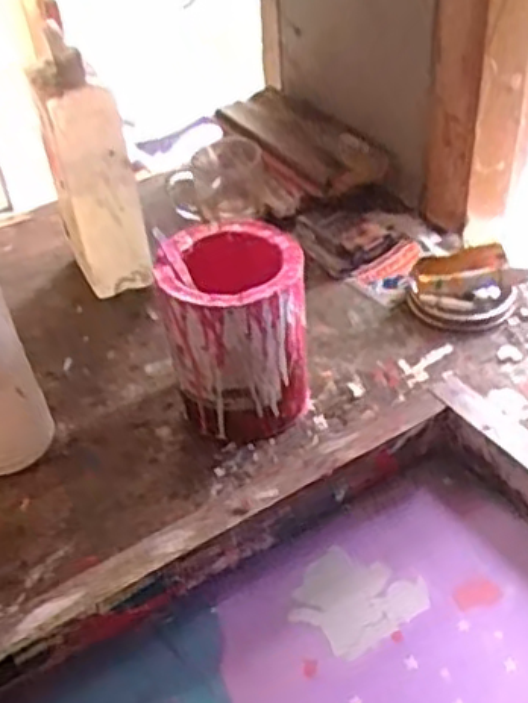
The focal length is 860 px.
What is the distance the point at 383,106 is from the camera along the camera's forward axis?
1.248 metres

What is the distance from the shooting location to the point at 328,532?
2.051 ft

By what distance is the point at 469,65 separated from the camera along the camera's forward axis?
2.809 feet

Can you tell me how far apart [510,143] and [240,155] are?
27.3 centimetres

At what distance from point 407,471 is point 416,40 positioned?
716 millimetres

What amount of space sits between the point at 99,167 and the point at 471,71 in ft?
1.171

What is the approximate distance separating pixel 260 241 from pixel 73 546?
275 mm

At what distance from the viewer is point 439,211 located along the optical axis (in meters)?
0.935

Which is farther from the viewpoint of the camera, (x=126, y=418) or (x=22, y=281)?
(x=22, y=281)

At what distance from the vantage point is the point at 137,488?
0.676m

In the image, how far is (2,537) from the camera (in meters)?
0.641

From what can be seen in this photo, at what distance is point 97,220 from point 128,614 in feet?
1.238

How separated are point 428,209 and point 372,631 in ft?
1.686

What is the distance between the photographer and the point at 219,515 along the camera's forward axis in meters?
0.596

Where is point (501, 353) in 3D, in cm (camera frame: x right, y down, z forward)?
(21.4, 0.2, 77.4)

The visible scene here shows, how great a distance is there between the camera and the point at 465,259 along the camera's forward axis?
82.9 centimetres

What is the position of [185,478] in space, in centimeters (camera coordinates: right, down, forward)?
(-6.1, 10.1, 68.2)

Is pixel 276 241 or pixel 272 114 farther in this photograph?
pixel 272 114

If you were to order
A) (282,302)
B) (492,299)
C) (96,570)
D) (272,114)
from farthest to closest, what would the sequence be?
(272,114) > (492,299) > (282,302) > (96,570)

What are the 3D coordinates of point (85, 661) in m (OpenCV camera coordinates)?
(-0.119, 0.206, 0.561)

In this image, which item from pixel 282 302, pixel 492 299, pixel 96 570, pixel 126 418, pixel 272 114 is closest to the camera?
pixel 96 570

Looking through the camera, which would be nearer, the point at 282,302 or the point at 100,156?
the point at 282,302

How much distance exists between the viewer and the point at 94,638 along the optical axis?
57.1 cm
